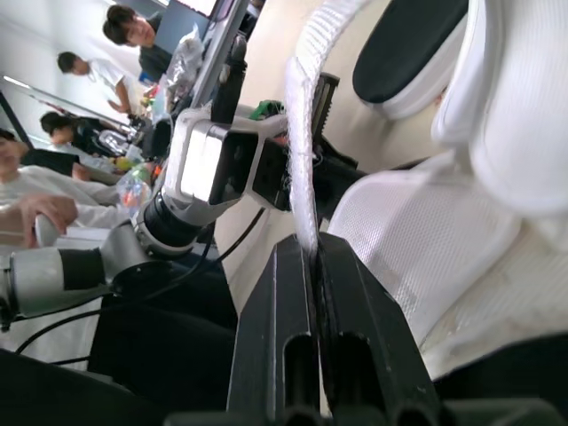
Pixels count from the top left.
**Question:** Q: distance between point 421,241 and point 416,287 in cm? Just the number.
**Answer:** 1.9

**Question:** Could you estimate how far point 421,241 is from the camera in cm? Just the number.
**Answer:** 13.1

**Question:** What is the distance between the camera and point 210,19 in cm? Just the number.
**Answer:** 135.4

